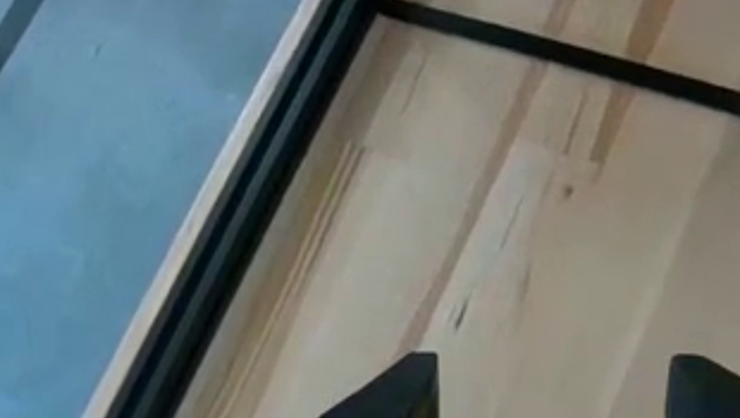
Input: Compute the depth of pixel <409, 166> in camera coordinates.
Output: ~0.375 meters
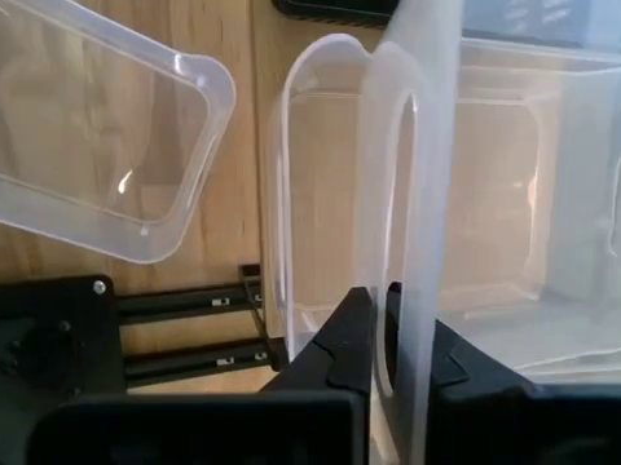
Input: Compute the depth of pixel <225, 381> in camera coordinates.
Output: ~0.387 meters
